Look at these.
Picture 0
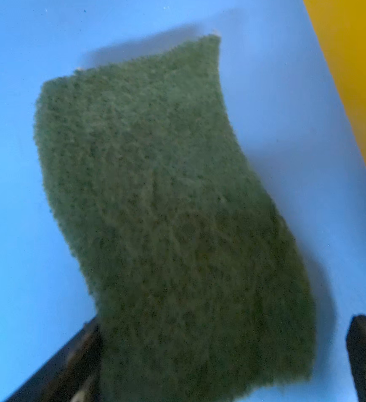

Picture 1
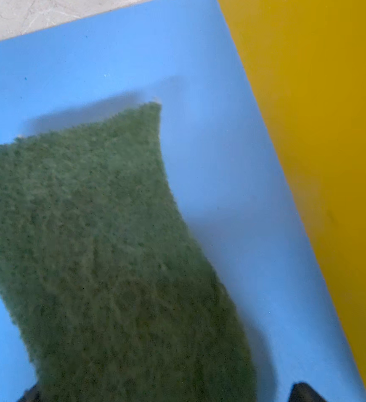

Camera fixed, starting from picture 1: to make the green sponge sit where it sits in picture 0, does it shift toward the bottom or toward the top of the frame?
toward the top
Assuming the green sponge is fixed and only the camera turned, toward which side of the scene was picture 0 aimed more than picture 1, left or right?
left
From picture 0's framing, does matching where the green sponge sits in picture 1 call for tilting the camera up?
yes
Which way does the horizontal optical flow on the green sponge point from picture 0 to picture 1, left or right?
left
